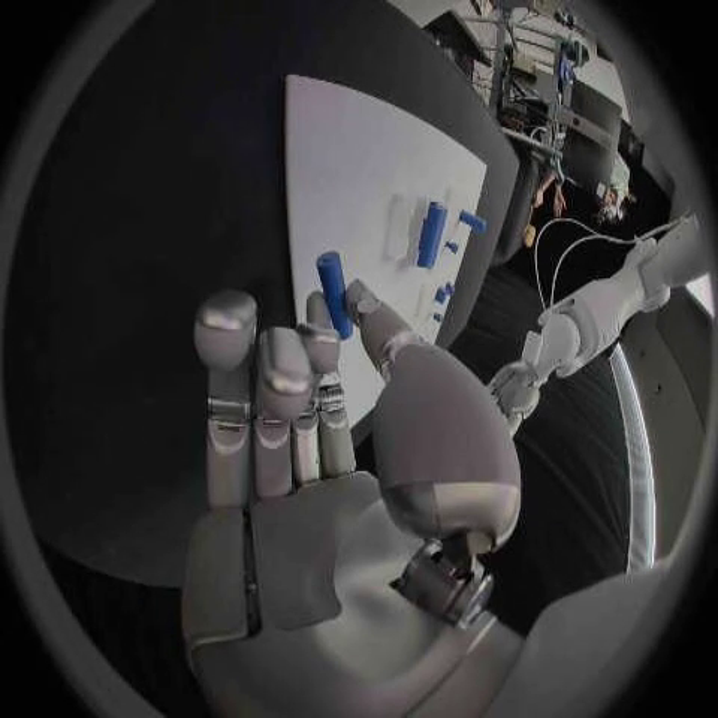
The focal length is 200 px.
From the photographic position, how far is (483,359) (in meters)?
1.23

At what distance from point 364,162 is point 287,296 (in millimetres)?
109

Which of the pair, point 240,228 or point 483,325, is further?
point 483,325

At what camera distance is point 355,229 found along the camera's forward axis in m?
0.16

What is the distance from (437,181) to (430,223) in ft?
0.20

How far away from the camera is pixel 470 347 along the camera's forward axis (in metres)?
1.28

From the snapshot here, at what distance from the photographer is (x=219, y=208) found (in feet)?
0.29

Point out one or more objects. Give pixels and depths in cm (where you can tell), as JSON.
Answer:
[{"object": "peg", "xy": [334, 293]}, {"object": "board", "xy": [359, 166], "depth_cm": 13.3}]

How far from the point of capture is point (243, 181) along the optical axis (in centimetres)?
9.1

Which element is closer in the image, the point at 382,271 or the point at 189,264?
the point at 189,264

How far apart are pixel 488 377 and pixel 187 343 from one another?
4.683 ft

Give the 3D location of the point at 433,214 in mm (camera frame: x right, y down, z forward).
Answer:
(86, -126, 187)

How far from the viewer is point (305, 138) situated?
0.317ft

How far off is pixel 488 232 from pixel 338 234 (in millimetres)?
532

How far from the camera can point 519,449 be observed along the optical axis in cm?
85.5

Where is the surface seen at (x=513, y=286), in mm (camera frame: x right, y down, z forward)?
(1995, -724, 1979)

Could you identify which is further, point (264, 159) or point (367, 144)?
point (367, 144)

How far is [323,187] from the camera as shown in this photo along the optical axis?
0.12 meters
